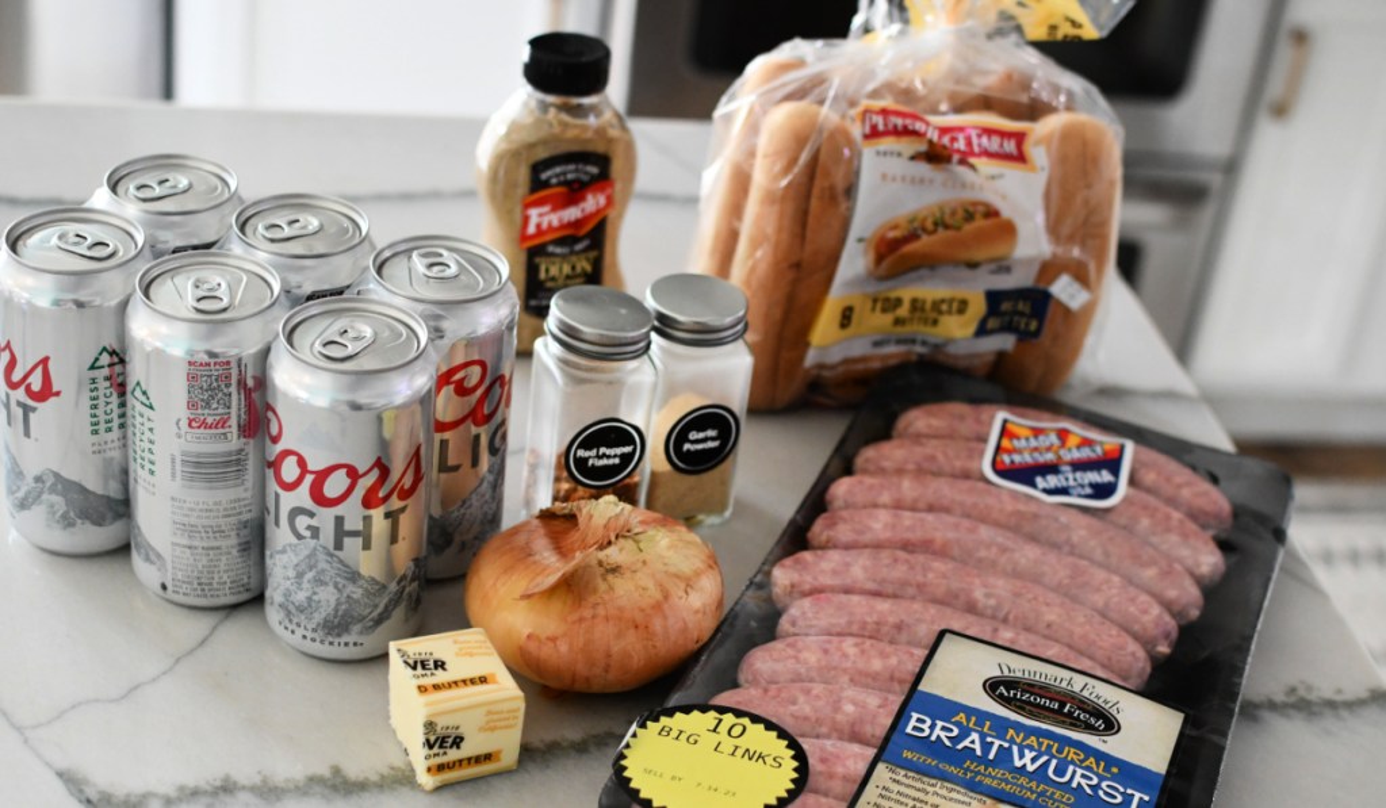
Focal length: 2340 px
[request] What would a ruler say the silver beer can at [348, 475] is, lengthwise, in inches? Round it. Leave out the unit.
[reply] 5
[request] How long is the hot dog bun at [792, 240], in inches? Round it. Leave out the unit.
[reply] 5
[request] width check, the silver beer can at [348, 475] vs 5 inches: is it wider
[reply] no
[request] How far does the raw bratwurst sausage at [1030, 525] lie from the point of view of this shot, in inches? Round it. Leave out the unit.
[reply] 36
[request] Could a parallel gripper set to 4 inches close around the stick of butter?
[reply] yes
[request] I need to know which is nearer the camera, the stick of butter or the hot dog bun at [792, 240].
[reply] stick of butter
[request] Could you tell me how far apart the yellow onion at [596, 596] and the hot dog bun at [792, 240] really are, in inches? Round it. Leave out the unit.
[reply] 9
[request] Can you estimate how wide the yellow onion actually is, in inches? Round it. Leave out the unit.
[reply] 4
